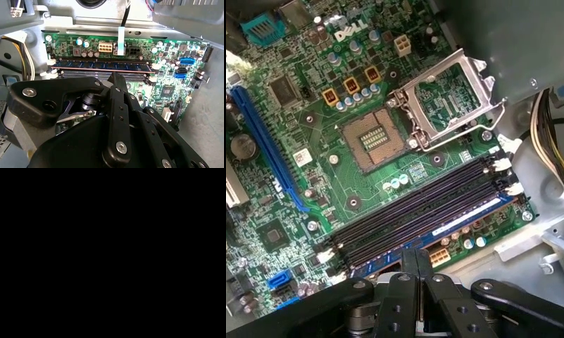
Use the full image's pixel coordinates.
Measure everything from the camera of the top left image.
Please tell me the depth of the white power connector at (104, 46) as seen from the camera.
a) 4.1 inches b) 7.4 inches c) 13.5 inches d) 24.4 inches
b) 7.4 inches
How wide is the white power connector at (104, 46) where the fingers would close on it? Report lengths in inches.
0.5 inches
Give me the longest visible dimension of the white power connector at (104, 46).
a) 5.9 inches b) 1.5 inches c) 0.7 inches d) 3.0 inches
c) 0.7 inches
